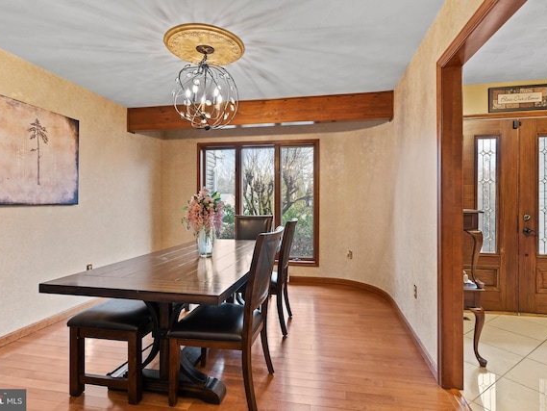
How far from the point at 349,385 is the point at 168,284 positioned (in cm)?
133

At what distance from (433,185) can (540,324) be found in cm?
215

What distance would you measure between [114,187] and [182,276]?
2.61 m

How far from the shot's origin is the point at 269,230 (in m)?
3.77

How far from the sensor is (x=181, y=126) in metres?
4.04

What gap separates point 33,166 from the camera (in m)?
2.79

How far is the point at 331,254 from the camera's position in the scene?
15.0ft

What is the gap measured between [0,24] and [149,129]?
1.99 meters

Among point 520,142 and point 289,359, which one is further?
point 520,142

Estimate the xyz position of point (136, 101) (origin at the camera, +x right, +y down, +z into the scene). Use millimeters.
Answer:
(-1707, -1287, 3884)

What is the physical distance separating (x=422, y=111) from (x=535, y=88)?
174 centimetres

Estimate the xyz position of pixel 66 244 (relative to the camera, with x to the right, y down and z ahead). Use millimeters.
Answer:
(-2117, 394, 3191)

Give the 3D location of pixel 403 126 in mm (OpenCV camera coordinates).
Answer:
(1278, -778, 3148)

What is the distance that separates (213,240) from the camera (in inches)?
99.7

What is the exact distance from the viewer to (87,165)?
3.45 m

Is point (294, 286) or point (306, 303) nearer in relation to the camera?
point (306, 303)

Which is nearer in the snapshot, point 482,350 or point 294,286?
point 482,350

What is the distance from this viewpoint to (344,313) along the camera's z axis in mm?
3354

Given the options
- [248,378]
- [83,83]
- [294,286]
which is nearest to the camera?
[248,378]

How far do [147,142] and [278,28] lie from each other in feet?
10.0

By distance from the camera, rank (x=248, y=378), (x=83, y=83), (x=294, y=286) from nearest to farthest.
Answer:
(x=248, y=378) → (x=83, y=83) → (x=294, y=286)

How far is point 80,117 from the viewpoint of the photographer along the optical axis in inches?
132

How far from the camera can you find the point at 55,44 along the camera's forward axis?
2.46m
